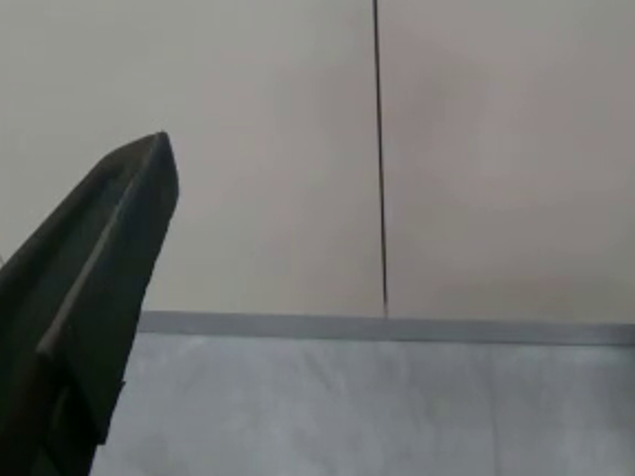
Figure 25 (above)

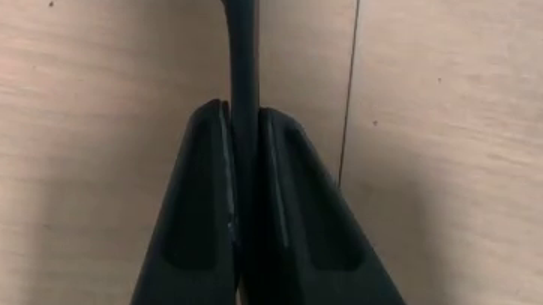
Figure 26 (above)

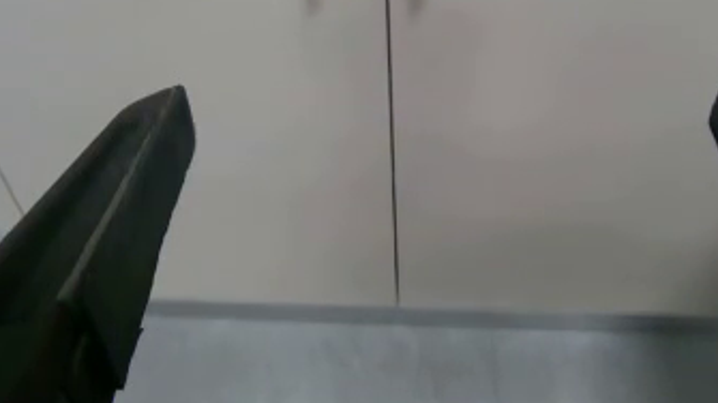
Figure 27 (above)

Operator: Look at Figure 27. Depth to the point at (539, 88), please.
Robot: 0.605 m
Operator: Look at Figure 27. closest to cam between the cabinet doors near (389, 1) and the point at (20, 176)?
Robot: the cabinet doors near (389, 1)
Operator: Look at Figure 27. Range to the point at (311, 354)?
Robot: 0.961 m
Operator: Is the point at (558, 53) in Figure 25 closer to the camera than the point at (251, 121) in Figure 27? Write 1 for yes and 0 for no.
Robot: 1
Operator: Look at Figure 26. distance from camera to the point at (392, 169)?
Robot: 0.172 m
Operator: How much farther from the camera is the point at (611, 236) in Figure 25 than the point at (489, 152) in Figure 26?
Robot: 0.504 m
